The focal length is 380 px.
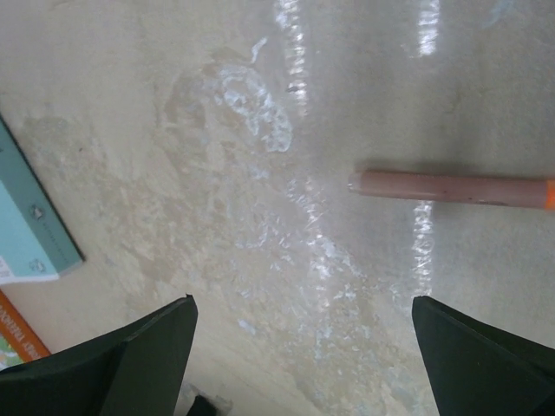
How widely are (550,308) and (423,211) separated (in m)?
0.076

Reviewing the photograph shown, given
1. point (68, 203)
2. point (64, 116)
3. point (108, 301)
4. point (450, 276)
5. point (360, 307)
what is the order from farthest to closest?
point (108, 301) > point (68, 203) > point (64, 116) > point (360, 307) > point (450, 276)

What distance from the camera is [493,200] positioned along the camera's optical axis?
153mm

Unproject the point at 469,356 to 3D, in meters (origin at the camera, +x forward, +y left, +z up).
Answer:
(0.093, -0.050, -0.039)

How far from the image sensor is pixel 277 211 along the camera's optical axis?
20.8cm

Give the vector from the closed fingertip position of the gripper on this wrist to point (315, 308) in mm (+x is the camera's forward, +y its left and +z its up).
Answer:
(83, -13, -23)

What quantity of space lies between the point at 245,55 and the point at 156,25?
0.050 m

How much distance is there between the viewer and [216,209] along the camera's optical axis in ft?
0.745

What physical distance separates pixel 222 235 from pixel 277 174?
6.0 cm

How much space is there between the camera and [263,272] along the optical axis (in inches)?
9.20

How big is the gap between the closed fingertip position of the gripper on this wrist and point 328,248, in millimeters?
64

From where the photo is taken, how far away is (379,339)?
21.8 centimetres

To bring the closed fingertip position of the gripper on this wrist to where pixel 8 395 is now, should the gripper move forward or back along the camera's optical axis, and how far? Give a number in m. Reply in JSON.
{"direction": "back", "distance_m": 0.088}

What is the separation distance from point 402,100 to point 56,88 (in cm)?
20.6

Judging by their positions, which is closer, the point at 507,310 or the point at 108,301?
the point at 507,310

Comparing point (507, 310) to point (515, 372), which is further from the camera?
point (507, 310)

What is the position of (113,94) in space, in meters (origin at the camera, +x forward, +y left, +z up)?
(0.222, 0.093, 0.065)

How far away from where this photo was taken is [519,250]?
16.0 cm

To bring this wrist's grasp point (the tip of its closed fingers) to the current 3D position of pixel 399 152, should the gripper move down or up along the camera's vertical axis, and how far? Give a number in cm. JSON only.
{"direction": "up", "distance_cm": 6.3}

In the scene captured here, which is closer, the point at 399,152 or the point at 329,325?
the point at 399,152

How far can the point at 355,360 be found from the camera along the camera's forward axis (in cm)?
23.3

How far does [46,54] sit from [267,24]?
0.145 metres

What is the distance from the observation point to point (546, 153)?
0.457ft

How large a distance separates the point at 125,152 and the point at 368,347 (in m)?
0.190

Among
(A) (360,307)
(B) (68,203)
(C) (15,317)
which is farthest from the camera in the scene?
(C) (15,317)

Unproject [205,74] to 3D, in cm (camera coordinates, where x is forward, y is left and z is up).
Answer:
(19.0, 3.5, 6.6)

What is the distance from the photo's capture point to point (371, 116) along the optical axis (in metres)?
0.163
